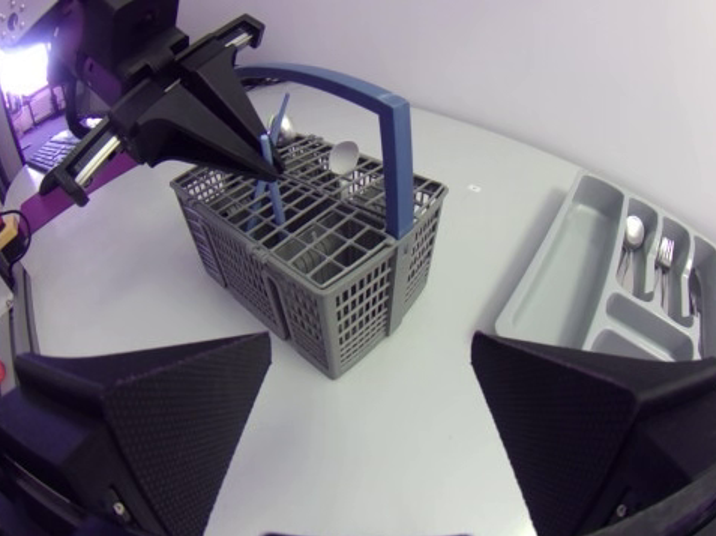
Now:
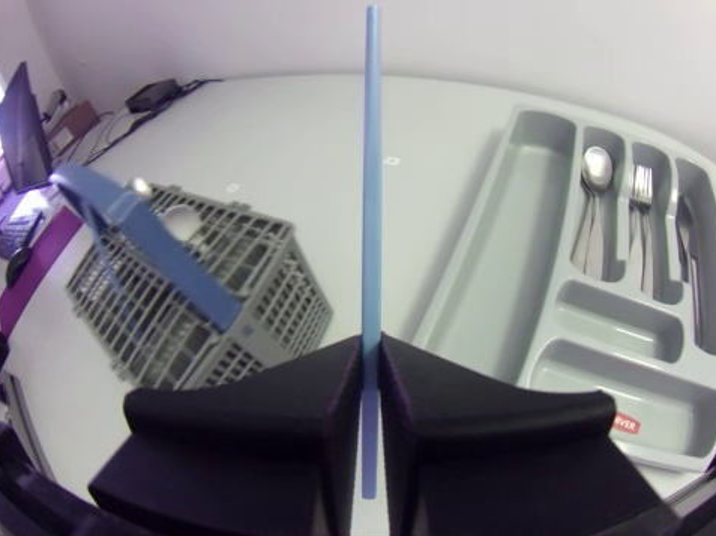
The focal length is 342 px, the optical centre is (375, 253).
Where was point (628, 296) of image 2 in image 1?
[655, 313]
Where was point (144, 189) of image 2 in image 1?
[288, 129]
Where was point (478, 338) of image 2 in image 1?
[544, 325]
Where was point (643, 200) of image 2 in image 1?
[664, 262]
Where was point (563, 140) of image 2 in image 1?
[610, 206]
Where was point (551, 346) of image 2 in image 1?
[603, 333]
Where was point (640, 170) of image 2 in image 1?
[665, 241]
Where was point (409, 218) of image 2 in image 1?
[489, 232]
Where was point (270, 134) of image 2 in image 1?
[362, 139]
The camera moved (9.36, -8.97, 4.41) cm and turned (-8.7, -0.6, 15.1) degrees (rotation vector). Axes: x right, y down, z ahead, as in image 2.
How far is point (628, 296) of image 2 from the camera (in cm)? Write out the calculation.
In image 1: (655, 313)
Lens distortion: too large to triangulate
Estimated depth ≈ 21.5 cm
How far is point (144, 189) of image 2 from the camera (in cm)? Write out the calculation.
In image 1: (288, 129)
Lens distortion: too large to triangulate
Estimated depth ≈ 26.3 cm
